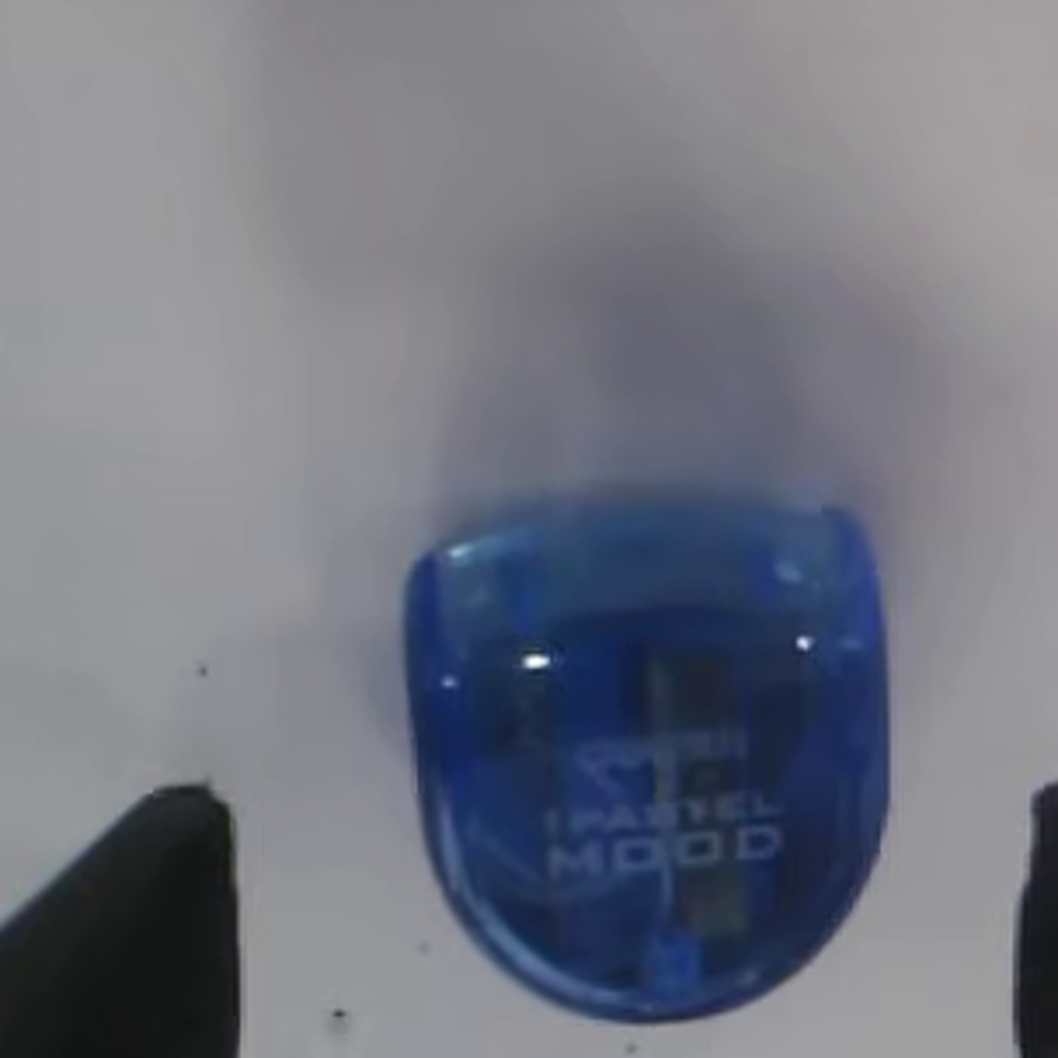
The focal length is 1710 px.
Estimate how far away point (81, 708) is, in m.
0.141
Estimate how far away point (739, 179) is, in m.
0.128
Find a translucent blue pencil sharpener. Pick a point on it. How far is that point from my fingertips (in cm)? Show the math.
Where the fingertips would meet: at (633, 907), depth ≈ 12.0 cm
Translucent blue pencil sharpener: at (642, 669), depth ≈ 12.3 cm
Forward = object depth - fingertip depth = 12.3 - 12.0 = 0.3 cm
Right of the fingertips ≈ 0.1 cm
Down from the fingertips ≈ -1.6 cm
Straight-line distance = sqrt(forward^2 + right^2 + down^2) = sqrt(0.3^2 + 0.1^2 + (-1.6)^2) = 1.6 cm
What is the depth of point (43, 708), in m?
0.141
